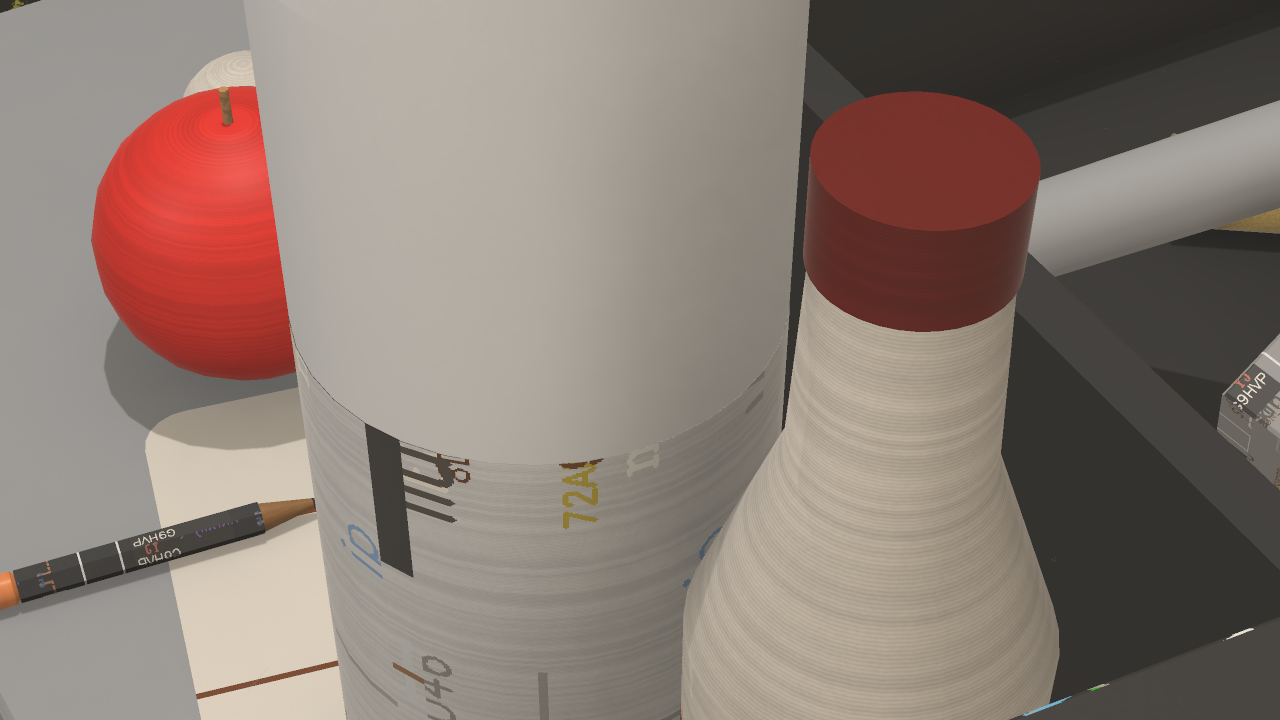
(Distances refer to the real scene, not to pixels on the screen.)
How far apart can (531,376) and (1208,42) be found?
17.18 inches

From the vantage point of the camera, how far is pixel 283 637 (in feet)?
1.700

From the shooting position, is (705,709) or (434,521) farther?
(434,521)

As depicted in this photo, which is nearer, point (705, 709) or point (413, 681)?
point (705, 709)

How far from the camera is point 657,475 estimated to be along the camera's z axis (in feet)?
1.158

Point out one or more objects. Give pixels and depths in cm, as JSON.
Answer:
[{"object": "pencil", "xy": [146, 550], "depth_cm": 52.9}]

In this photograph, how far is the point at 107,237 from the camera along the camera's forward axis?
1.799 ft

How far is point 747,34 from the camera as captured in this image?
0.306 m

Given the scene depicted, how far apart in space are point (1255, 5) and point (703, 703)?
45.6 centimetres

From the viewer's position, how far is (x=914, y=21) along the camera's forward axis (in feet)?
2.085

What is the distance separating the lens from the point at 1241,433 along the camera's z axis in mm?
484

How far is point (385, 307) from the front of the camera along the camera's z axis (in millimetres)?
329

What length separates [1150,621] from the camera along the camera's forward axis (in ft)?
1.374

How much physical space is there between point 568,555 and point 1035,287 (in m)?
0.126

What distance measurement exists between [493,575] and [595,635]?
0.024m

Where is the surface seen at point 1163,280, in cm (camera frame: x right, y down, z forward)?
(15.0, -2.3, 61.3)

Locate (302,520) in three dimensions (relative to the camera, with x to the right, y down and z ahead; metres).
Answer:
(-0.086, 0.041, 0.547)

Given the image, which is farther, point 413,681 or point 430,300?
point 413,681
